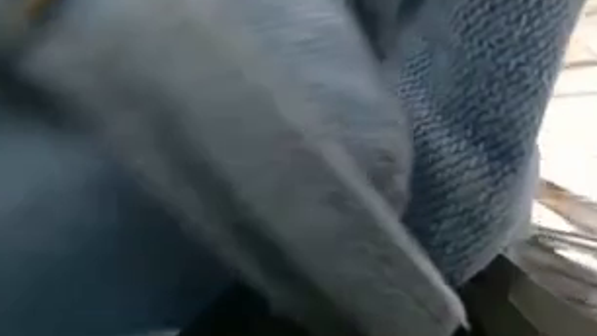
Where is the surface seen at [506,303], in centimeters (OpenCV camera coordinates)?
(2.2, 1.4, 6.8)

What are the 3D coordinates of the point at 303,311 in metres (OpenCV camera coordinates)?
(0.001, 0.015, 0.067)

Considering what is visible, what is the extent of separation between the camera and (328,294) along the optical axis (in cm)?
6.9

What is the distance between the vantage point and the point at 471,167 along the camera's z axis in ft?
0.281

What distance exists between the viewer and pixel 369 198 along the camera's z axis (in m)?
0.074

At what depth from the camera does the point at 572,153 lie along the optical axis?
4.146m

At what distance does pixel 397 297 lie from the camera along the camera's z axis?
0.068m

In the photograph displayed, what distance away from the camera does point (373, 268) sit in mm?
69

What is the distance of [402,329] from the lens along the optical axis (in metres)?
0.070

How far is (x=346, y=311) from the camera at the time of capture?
0.230 ft

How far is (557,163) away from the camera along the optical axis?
161.33 inches

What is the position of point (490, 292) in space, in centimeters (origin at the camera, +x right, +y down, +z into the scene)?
(2.1, 1.4, 7.1)
